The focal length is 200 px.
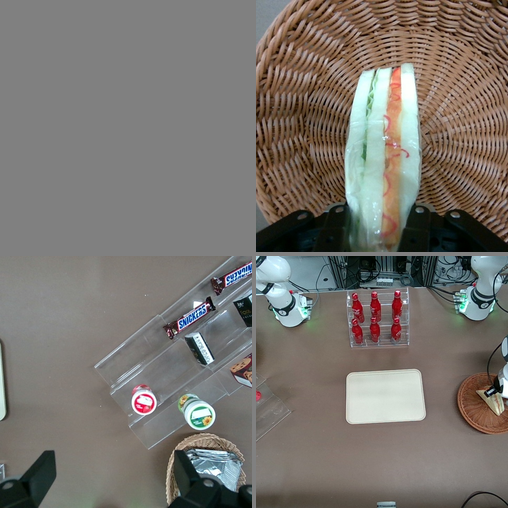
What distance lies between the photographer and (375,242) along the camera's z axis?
0.356 feet

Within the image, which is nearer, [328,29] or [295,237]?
[295,237]

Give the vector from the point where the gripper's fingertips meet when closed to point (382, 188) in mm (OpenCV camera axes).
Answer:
(-1, -18, -43)

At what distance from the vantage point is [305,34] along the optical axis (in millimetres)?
173

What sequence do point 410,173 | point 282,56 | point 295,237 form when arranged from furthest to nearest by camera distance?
point 282,56, point 410,173, point 295,237

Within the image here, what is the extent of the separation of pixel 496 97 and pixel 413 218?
5.78 inches

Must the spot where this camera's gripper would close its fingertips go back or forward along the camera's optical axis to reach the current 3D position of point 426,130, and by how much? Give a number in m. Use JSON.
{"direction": "forward", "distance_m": 0.042}

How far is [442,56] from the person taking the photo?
0.634 feet

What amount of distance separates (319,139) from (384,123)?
10.3 cm

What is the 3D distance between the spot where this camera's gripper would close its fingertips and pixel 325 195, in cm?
9.3

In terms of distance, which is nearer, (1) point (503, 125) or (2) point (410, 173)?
(2) point (410, 173)

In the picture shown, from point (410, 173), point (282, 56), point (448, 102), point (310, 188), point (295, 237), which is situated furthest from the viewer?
point (310, 188)

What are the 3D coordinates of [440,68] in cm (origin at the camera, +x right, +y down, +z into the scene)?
(5.7, -5.6, 19.5)

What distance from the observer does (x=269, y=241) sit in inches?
3.78

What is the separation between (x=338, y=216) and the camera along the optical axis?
0.113 metres

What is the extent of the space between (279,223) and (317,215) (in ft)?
0.375

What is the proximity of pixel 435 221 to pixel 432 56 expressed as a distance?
148 mm

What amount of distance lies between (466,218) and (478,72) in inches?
5.55

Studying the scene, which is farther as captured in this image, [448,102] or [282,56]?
[448,102]

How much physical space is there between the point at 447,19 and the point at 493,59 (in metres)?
0.058

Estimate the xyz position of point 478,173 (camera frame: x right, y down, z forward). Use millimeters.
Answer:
(101, 49, 203)

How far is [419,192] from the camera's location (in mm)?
216

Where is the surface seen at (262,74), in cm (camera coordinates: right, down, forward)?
(-9.6, -4.1, 17.3)

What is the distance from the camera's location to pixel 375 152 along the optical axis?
0.132 meters

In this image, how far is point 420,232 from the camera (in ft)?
0.293

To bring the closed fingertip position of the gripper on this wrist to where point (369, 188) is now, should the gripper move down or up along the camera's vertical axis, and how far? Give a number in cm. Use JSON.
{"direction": "up", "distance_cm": 1.7}

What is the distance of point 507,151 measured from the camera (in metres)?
0.197
